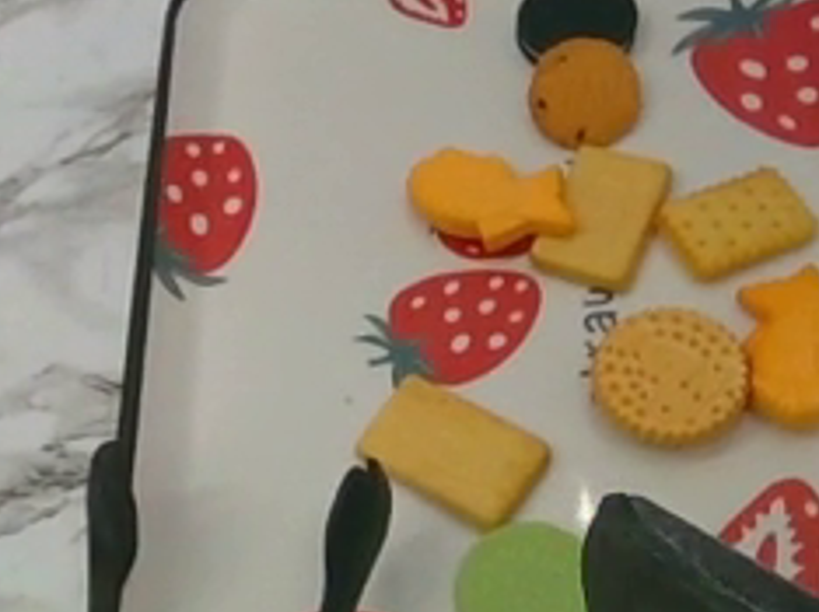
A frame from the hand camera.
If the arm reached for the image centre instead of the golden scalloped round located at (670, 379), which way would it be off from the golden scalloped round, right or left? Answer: Left
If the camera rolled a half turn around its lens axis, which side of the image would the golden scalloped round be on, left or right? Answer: Left
